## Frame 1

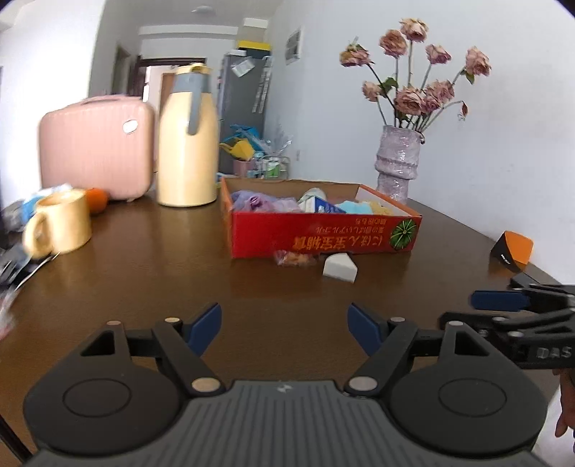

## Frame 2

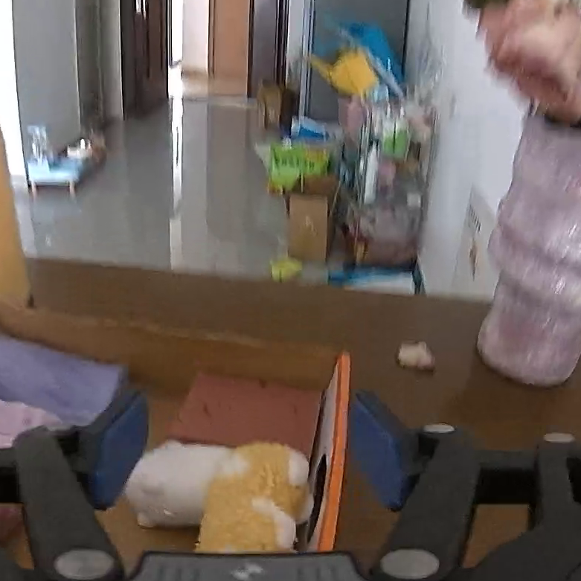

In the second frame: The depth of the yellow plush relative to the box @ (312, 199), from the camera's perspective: closer.
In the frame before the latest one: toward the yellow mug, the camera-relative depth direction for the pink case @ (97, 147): closer
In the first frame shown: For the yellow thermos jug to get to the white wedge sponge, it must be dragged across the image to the right.
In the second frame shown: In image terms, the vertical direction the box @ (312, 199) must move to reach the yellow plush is down.
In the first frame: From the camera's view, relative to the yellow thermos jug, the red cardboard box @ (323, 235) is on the right.
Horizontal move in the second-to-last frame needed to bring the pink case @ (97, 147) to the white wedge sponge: right.
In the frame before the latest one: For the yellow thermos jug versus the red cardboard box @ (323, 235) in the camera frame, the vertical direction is up.
